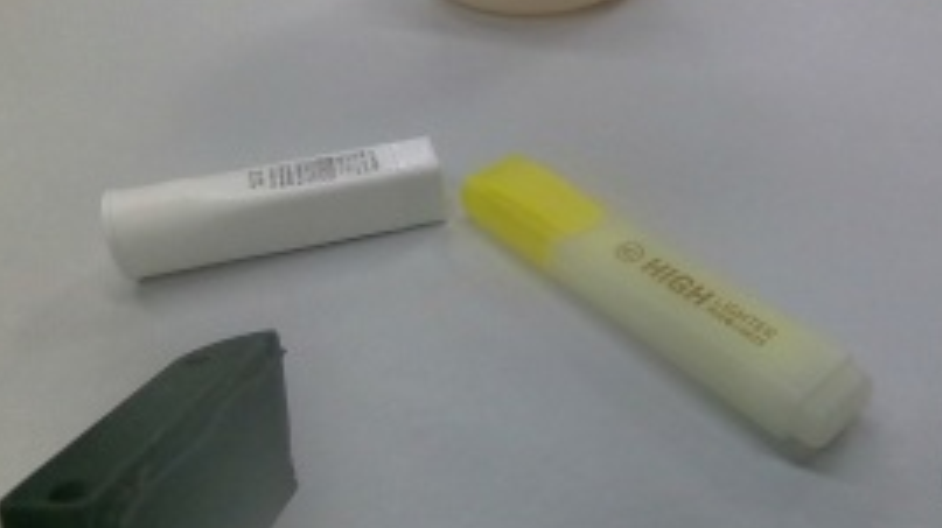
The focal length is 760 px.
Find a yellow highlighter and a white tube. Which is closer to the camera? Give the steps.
Yellow highlighter: pixel (667, 295), depth: about 17.7 cm
White tube: pixel (274, 208), depth: about 20.1 cm
Compare the depths: 17.7 < 20.1
Answer: yellow highlighter
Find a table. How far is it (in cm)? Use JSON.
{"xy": [863, 54], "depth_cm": 29.0}
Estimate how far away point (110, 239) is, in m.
0.192
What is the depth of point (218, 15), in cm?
33.6
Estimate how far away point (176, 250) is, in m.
0.198
